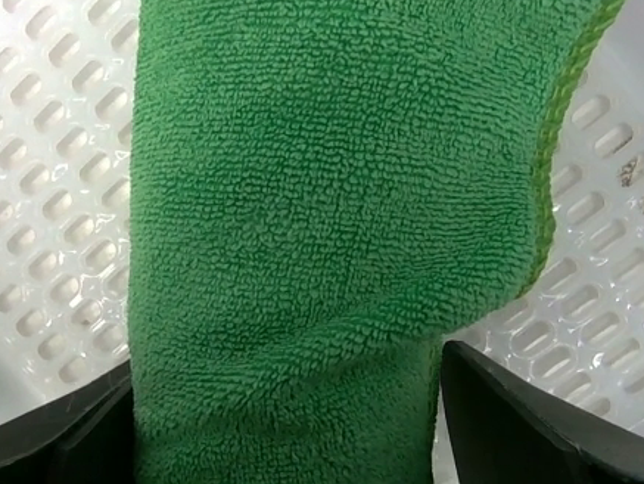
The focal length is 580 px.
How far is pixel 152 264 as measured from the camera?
93mm

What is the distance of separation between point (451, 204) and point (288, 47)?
0.035 meters

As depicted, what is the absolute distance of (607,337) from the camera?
0.164 metres

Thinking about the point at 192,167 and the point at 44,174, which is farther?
the point at 44,174

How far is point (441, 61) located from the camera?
0.091m

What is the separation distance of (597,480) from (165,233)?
0.069 meters

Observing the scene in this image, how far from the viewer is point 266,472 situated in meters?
0.093

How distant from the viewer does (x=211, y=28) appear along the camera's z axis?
0.288 ft

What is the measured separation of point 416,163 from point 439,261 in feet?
0.055

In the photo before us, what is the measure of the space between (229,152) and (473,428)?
7.4cm

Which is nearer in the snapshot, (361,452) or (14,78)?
(361,452)

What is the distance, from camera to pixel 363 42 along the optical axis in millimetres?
87

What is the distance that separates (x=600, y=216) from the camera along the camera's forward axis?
0.528ft

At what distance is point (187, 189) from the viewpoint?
3.53 inches

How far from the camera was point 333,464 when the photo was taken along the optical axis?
0.313 feet

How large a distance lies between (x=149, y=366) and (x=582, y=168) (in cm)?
12.7

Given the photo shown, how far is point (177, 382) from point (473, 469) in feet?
0.213

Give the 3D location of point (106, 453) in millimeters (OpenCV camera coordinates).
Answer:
(-35, 35, 92)

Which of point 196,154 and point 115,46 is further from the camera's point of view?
point 115,46

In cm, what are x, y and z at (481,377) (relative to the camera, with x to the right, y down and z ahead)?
(3.2, 2.7, 11.5)

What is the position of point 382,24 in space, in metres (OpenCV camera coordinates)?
(0.009, -0.032, 0.088)
